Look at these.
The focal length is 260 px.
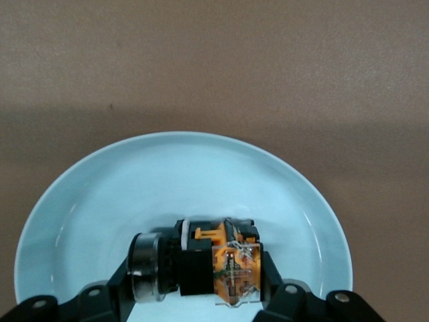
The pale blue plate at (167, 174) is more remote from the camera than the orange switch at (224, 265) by 2.1 centimeters.
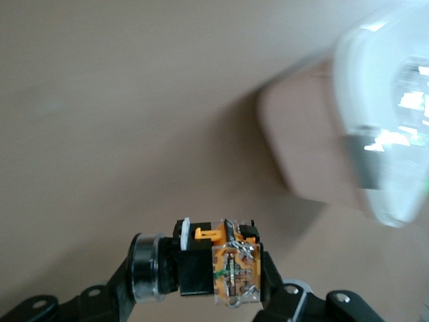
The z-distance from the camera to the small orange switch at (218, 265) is 12.7 centimeters.
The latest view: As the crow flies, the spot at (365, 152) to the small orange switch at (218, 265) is 21.0 centimeters.
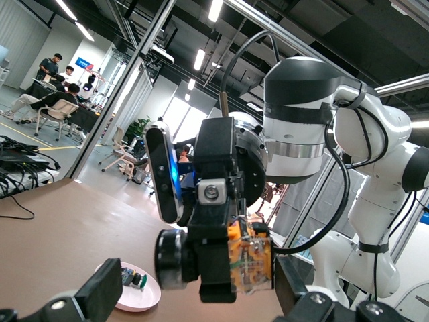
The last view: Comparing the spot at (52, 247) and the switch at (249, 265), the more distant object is the spot at (52, 247).
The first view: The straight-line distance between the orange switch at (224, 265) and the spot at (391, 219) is 11.0 centimeters.
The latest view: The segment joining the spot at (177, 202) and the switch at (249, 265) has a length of 7.4 centimeters.
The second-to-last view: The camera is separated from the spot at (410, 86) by 33.9 centimeters.
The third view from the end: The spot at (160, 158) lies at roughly 14.3 centimeters from the camera.
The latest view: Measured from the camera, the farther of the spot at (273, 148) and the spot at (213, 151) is the spot at (273, 148).
